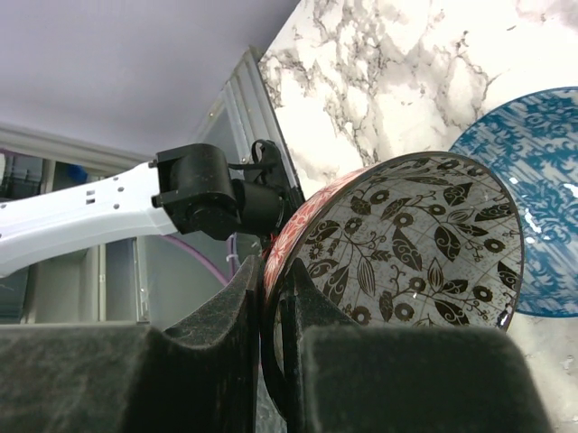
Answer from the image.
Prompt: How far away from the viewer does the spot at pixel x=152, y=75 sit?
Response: About 56.2 centimetres.

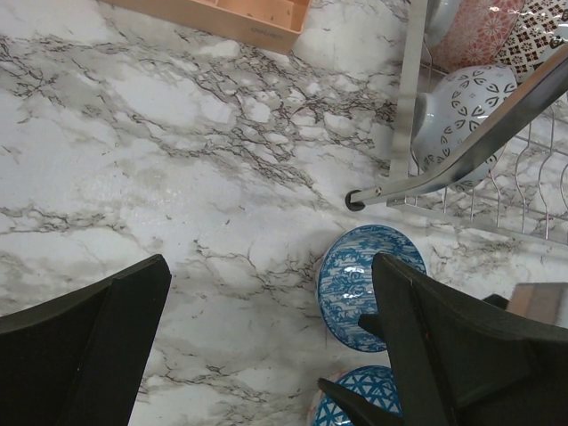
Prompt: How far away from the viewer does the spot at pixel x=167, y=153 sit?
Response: About 33.2 centimetres.

